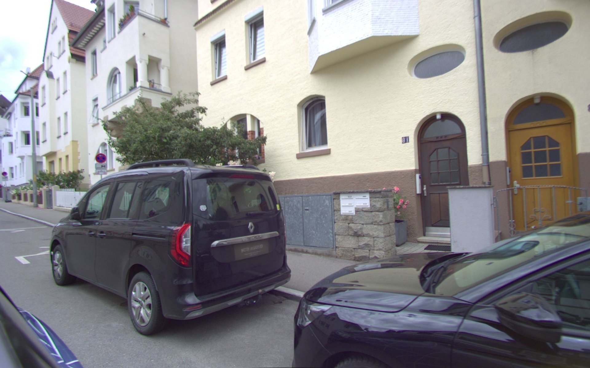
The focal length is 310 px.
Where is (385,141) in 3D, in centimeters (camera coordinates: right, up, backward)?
(229, 97, -740)

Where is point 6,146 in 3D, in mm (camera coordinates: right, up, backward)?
(-36555, 4589, -39448)

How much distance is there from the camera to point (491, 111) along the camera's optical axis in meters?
5.94

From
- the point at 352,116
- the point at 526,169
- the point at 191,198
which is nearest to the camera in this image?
the point at 191,198

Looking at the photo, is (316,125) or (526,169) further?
(316,125)

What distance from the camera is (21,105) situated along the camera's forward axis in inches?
1364

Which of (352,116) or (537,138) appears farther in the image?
(352,116)

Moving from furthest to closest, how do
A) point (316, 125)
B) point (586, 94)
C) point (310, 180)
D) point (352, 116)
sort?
point (316, 125), point (310, 180), point (352, 116), point (586, 94)

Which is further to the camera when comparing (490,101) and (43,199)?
(43,199)

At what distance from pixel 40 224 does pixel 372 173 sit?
14.2 meters

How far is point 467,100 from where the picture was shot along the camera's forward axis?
627 cm

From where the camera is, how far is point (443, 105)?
6.57 metres

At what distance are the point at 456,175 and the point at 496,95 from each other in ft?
5.63

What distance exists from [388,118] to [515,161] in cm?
266

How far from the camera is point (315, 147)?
9027 millimetres

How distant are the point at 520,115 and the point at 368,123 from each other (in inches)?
120

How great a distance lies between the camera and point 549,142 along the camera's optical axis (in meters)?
5.58

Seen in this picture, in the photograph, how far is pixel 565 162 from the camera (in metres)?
5.54

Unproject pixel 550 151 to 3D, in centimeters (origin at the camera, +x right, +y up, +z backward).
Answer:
(475, 56, -559)

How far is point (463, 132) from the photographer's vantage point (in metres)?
6.57

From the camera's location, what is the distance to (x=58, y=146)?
26253mm

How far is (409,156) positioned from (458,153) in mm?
1003

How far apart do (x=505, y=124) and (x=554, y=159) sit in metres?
1.04
